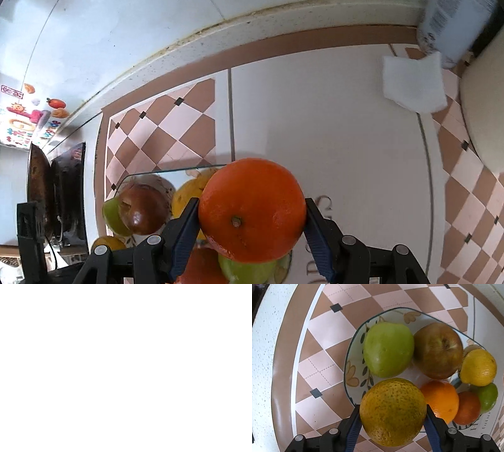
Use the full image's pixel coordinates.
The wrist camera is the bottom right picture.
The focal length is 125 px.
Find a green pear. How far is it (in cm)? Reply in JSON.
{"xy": [388, 349], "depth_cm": 10.6}
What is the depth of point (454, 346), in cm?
12.1
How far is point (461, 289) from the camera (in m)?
0.194
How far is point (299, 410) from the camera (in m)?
0.142
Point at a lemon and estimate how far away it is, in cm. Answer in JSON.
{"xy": [479, 367], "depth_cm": 14.9}
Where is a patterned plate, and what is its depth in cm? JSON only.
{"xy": [350, 372], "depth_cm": 13.3}
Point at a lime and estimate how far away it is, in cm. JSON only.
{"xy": [488, 397], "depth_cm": 16.5}
